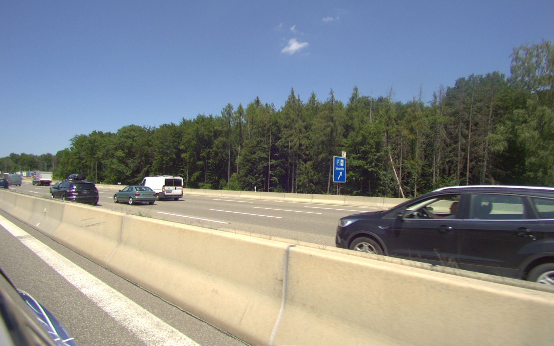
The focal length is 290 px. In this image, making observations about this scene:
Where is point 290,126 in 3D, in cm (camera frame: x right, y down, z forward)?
(383, -957, 6240)

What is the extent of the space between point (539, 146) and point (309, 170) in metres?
35.4

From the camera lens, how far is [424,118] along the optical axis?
4631 cm

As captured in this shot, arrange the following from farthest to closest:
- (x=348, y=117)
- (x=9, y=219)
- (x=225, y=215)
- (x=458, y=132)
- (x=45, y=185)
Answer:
(x=45, y=185), (x=348, y=117), (x=458, y=132), (x=225, y=215), (x=9, y=219)

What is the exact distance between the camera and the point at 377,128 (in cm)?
4862

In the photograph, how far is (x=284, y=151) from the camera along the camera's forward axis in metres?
70.7

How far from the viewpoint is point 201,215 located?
15232 millimetres

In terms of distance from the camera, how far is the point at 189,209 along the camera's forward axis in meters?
19.3

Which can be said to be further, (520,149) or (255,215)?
(520,149)

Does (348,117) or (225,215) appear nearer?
(225,215)

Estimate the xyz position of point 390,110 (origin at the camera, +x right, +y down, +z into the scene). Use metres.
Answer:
(20.87, -10.65, 51.08)

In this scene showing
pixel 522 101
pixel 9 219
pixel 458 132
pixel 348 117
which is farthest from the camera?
pixel 348 117

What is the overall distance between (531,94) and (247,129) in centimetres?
5171

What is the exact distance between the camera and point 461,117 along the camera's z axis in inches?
2088

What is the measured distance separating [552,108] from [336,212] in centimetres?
3047

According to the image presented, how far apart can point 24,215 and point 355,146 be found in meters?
48.4

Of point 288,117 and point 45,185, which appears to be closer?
point 288,117

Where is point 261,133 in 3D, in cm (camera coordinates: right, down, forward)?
(-298, -967, 7533)

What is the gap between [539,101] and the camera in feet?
108

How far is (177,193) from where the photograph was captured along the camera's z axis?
23.9 m

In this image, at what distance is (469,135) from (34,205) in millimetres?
54529

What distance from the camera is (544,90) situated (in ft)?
112

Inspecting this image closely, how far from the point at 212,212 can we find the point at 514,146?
42.0 meters
